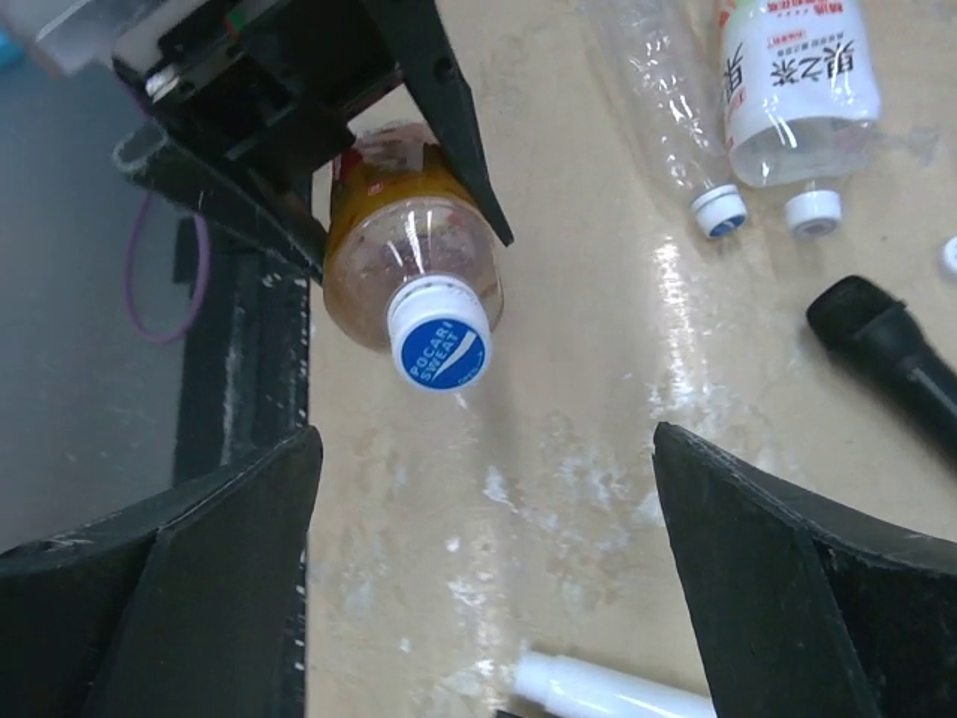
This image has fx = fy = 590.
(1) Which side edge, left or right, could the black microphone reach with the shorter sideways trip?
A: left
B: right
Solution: B
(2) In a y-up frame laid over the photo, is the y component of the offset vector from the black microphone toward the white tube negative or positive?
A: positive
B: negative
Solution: B
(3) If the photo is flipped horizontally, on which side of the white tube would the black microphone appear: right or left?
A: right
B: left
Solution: B
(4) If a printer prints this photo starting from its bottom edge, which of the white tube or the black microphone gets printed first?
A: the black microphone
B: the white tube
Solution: B
